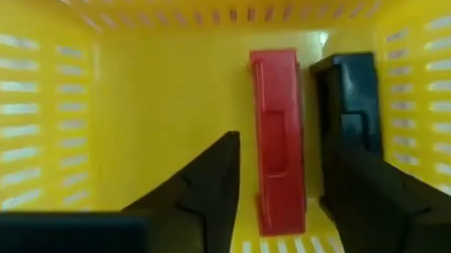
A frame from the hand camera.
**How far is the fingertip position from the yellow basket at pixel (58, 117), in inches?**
3.2in

